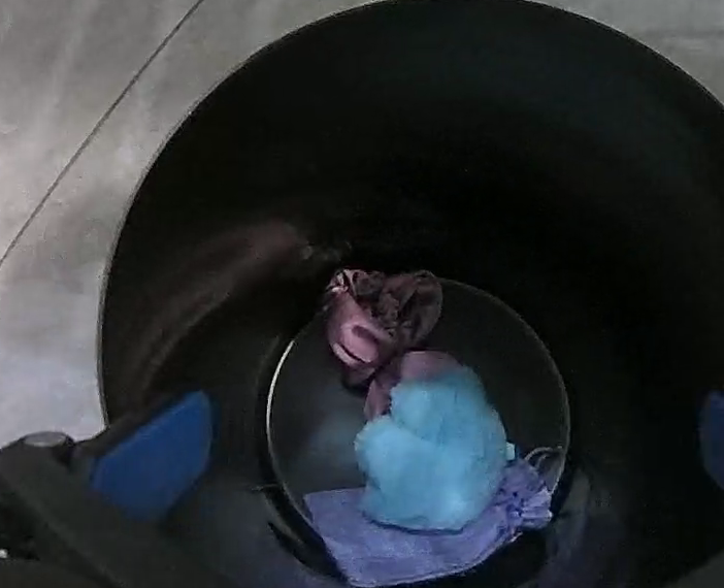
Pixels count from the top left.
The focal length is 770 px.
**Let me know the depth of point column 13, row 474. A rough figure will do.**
Its depth is about 9 cm.

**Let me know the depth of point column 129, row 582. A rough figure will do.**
Its depth is about 7 cm.

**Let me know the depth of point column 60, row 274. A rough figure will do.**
Its depth is about 50 cm.

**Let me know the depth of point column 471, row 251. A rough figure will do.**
Its depth is about 43 cm.

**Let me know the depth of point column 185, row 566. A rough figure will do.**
Its depth is about 7 cm.

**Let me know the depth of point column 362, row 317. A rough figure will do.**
Its depth is about 44 cm.

